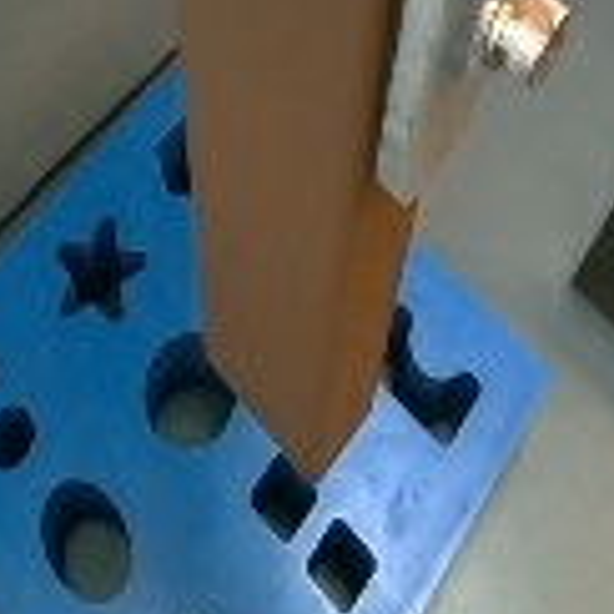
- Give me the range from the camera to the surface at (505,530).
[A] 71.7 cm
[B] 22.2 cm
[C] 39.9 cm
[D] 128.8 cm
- [C]
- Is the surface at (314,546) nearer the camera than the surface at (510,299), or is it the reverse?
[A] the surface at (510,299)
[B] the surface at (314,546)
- [B]
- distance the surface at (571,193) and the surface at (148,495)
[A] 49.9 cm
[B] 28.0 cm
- [B]
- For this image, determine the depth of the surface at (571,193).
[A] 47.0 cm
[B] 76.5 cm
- [A]
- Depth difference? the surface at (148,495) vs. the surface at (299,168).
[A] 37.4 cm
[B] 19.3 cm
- [B]
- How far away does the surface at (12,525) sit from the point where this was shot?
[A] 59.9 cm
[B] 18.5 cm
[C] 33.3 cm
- [C]
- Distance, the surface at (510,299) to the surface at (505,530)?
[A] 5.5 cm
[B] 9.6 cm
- [B]
